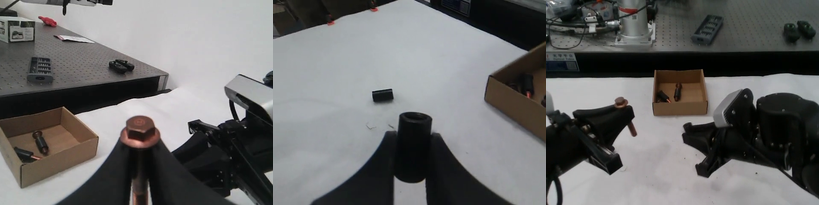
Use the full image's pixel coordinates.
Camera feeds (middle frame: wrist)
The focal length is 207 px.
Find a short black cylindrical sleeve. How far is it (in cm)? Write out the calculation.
Pixel: (413, 147)
Edges: (409, 183), (416, 112)
Size in pixels = sqrt((416 - 409)^2 + (183 - 112)^2) = 71 px
Actual size: about 3.7 cm
Distance from the camera = focal length * actual size / size in pixels = 207 * 3.7 / 71 = 10.8 cm
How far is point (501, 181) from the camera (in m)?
0.241
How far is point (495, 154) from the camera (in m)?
0.266
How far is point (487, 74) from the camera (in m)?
0.383
